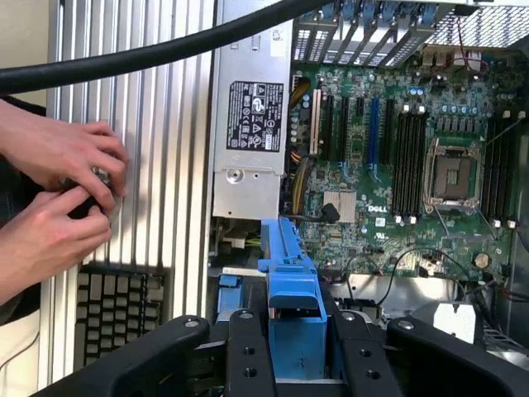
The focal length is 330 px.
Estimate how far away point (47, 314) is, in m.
0.493
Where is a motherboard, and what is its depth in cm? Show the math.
Position in the image: (410, 145)
Endpoints: (292, 155), (515, 167)
Size in pixels = sqrt((515 - 292)^2 + (167 - 155)^2) = 223 px
Real size: about 31.6 cm
Depth = focal length * real size / size in pixels = 330 * 31.6 / 223 = 46.8 cm
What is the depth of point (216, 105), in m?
0.305
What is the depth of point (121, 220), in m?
0.490
